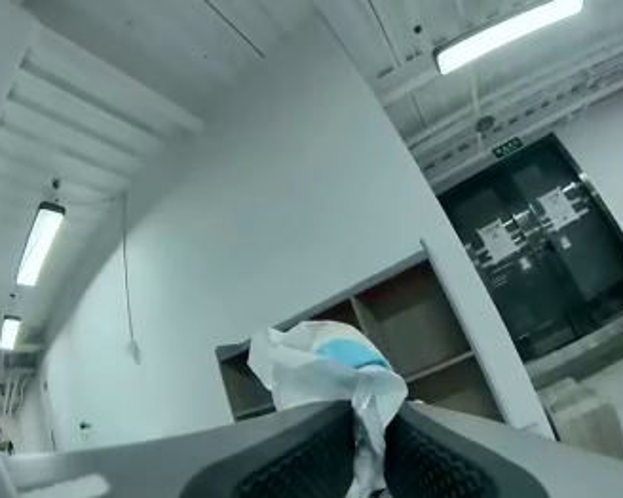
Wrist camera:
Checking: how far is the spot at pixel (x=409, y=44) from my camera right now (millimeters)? 1727 mm
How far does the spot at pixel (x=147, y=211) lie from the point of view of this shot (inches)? 77.1 in
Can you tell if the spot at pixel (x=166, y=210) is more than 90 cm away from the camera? yes
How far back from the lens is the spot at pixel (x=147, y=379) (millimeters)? 1611 mm
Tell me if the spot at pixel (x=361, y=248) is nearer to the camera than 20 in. no
